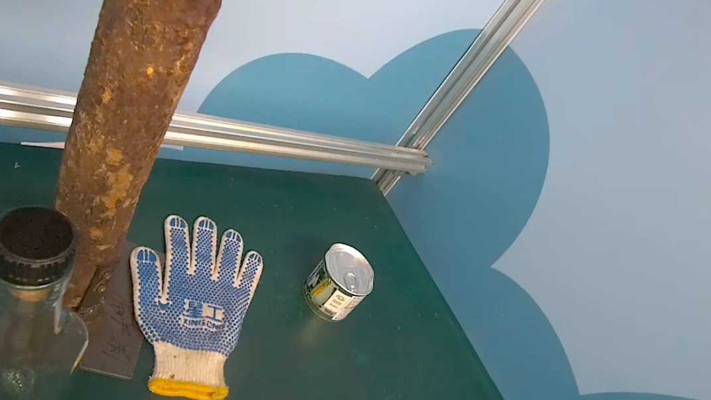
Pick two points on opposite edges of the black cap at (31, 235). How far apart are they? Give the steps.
Physical size ≈ 2.7 cm
Endpoints: (31, 206), (31, 285)
Size in the image = 285 − 206 = 79 px
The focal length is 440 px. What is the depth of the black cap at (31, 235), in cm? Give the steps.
Depth = focal length × physical size ÷ size in the image = 440 × 2.7 ÷ 79 = 15.0 cm
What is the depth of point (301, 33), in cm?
56.8
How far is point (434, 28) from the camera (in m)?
0.655
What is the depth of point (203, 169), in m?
0.611
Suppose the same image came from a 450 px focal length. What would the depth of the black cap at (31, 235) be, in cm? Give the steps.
Depth = focal length × physical size ÷ size in the image = 450 × 2.7 ÷ 79 = 15.4 cm
